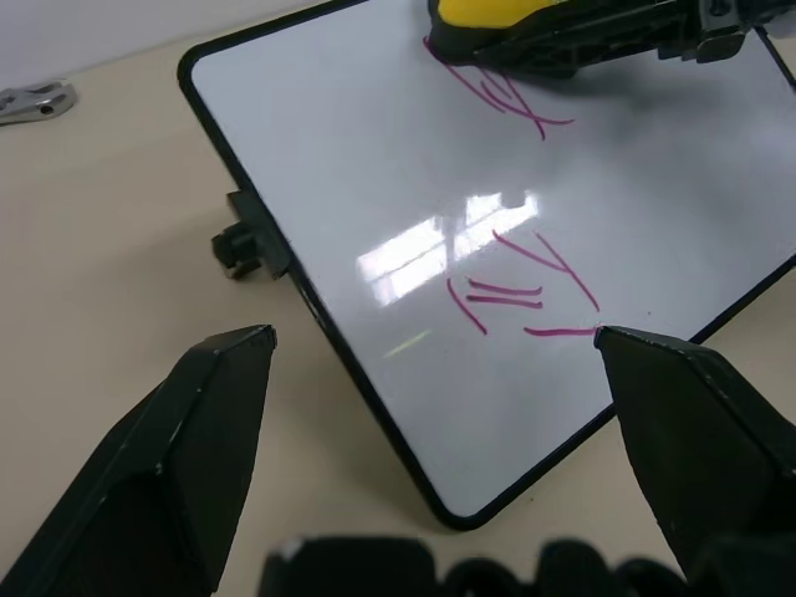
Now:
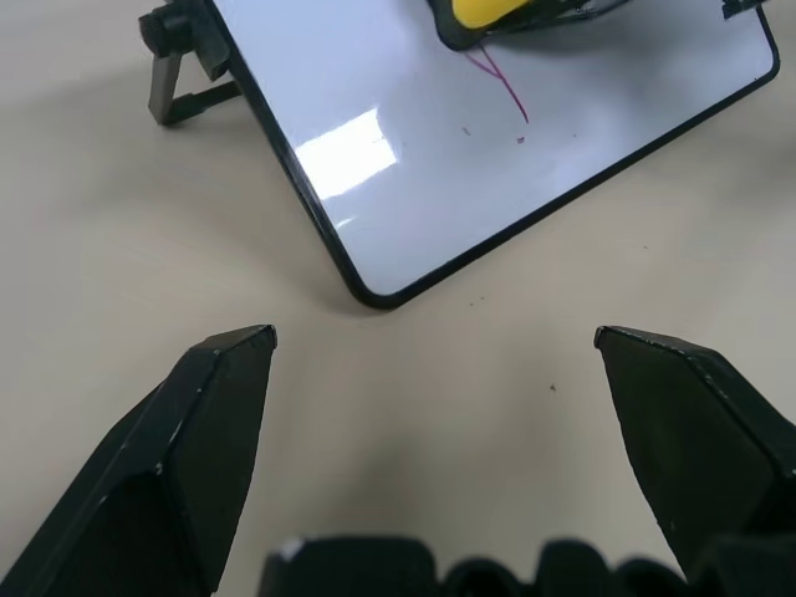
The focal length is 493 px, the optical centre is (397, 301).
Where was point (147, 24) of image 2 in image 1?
[218, 243]
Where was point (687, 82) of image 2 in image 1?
[743, 249]
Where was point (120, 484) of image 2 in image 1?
on the gripper
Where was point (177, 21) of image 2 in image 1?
[243, 239]
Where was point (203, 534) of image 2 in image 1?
on the gripper
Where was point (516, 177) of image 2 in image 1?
[566, 368]
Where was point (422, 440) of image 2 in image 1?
out of view
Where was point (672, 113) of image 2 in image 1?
[728, 284]
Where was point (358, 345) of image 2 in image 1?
hidden
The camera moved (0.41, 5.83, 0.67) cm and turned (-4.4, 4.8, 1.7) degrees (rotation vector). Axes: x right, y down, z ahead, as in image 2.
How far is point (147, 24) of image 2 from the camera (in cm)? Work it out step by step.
Match in image 1: (218, 243)
Lens distortion: small
Without the rotation = (218, 243) rotated by (4.4, -4.8, -1.7) degrees = (165, 208)
Parallax in y = 208 - 24 = 184 px
Pixels from centre = 208 - 301 = -93 px
Depth = (focal length * move down - pixels from centre * move ahead) / parallax = (493 * 5.83 - (-93) * 0.67) / 184 = (2874.19 - (-62.31)) / 184 = 2936.5 / 184 = 16.0 cm
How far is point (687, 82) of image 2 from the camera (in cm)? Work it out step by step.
Match in image 1: (743, 249)
Lens distortion: small
Without the rotation = (743, 249) rotated by (4.4, -4.8, -1.7) degrees = (686, 205)
Parallax in y = 205 - 82 = 123 px
Pixels from centre = 205 - 301 = -96 px
Depth = (focal length * move down - pixels from centre * move ahead) / parallax = (493 * 5.83 - (-96) * 0.67) / 123 = (2874.19 - (-64.32)) / 123 = 2938.51 / 123 = 23.9 cm
